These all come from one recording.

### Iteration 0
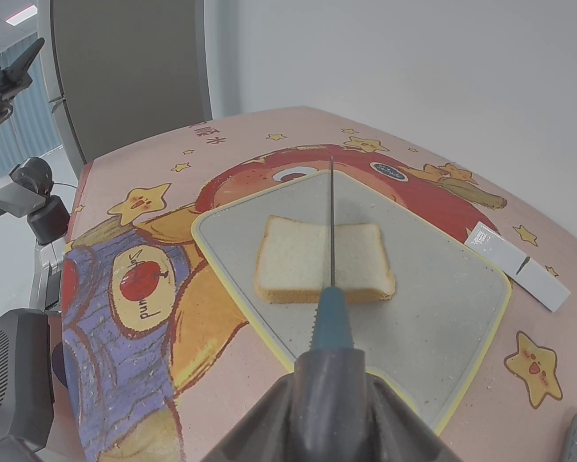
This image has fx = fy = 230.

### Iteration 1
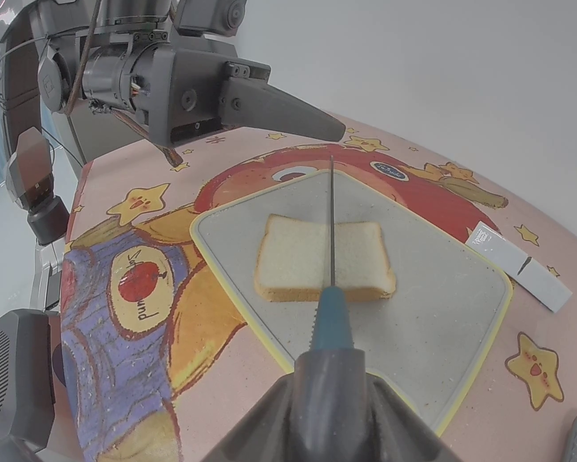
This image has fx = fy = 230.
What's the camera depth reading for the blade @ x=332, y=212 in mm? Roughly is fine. about 224 mm
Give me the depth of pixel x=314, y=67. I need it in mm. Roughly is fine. about 568 mm
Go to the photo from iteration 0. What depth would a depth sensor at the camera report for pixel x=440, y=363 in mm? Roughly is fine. about 108 mm
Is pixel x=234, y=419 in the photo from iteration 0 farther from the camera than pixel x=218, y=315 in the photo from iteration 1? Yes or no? no
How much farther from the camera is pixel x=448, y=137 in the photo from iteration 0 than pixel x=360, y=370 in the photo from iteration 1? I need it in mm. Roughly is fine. 302 mm
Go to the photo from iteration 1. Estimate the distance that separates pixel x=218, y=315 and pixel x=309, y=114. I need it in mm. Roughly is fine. about 138 mm
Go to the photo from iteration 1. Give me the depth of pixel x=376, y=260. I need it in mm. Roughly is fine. about 163 mm
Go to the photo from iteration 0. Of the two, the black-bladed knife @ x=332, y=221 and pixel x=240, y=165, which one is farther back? pixel x=240, y=165
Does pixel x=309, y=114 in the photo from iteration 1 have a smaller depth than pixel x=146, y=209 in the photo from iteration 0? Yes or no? yes
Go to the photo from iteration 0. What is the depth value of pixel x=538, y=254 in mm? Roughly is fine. about 177 mm
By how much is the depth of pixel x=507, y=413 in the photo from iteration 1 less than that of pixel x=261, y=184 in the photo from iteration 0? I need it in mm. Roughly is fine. 211 mm
